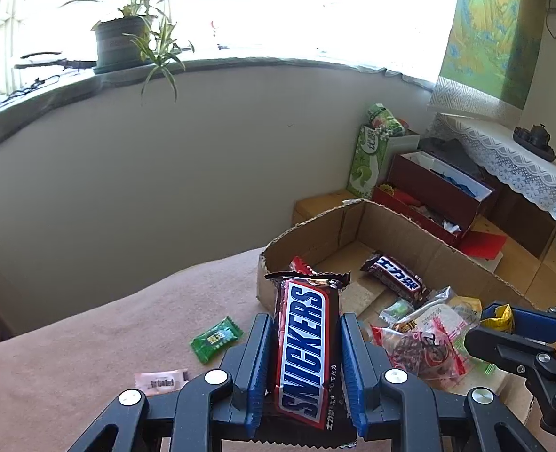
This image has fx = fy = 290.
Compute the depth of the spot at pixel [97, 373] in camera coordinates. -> 19.7 cm.
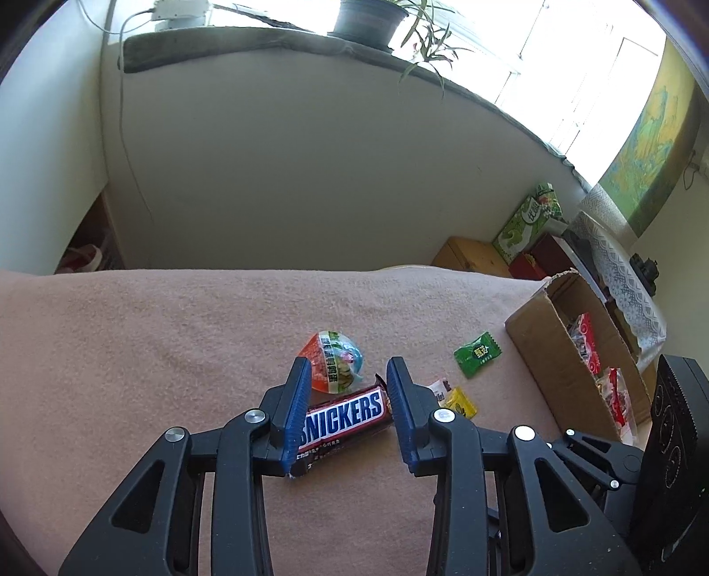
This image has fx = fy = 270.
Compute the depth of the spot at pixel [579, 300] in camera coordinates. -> 27.5 cm.
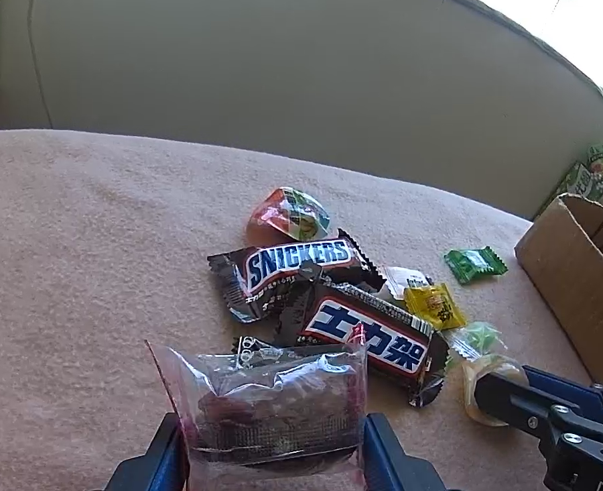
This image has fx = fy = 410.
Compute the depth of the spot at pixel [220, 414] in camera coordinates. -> 9.6 cm.
